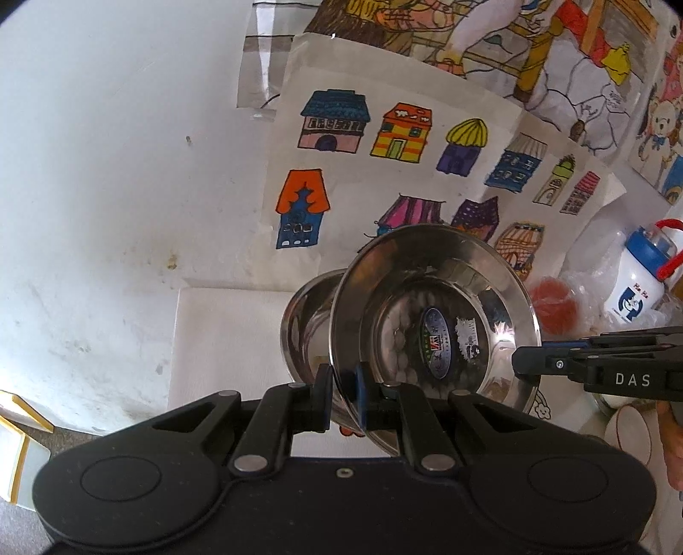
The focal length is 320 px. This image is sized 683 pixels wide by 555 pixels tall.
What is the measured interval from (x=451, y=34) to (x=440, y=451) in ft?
0.792

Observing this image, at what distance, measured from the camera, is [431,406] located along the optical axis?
0.090 m

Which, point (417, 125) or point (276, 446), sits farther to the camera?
point (417, 125)

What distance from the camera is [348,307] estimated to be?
18.8cm

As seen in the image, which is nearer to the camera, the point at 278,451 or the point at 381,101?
the point at 278,451

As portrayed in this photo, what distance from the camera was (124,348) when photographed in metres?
0.357

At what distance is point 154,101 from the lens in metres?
0.163

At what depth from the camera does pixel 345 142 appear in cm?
21.6

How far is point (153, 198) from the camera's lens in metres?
0.220

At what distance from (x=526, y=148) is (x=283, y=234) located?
234 mm

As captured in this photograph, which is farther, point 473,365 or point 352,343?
point 473,365

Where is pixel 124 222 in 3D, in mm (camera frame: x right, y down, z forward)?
(-197, -63, 229)

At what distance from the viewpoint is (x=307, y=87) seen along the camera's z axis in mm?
181

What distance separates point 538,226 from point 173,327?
1.441 ft

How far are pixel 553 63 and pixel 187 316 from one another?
396 mm

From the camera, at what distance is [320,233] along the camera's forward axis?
0.276 metres

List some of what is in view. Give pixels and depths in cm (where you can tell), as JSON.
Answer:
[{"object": "shiny steel plate", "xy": [436, 316], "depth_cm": 21.3}, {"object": "white table", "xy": [222, 333], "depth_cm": 26.8}, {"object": "blue lid", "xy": [643, 247]}]

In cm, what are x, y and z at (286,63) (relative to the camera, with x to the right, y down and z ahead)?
(-3.9, -15.0, 16.5)
